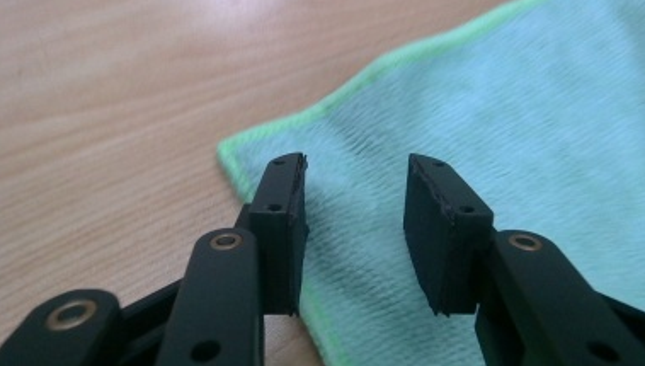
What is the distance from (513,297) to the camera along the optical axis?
60 millimetres

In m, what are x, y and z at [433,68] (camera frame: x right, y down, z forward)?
(0.039, -0.040, 0.130)

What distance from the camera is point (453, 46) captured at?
0.145m

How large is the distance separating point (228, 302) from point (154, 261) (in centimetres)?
6.8

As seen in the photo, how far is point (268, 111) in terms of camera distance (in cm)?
13.8

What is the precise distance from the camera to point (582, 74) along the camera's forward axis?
14.3 centimetres

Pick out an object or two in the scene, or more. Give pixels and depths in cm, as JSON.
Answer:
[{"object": "teal microfibre cloth", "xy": [499, 157], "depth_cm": 11.1}]

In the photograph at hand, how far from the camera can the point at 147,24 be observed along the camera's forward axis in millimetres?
160

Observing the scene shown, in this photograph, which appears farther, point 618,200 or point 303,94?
point 303,94

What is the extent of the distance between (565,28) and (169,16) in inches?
6.68

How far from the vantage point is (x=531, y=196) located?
0.346 ft

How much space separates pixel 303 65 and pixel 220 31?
0.041 m

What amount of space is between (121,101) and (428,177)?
11.9cm

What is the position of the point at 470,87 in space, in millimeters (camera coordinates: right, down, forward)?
(51, -33, 126)

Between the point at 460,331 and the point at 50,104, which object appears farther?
the point at 50,104

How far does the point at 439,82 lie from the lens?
0.127 metres

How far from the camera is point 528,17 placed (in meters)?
0.156

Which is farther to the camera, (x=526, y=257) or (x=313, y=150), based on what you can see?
(x=313, y=150)
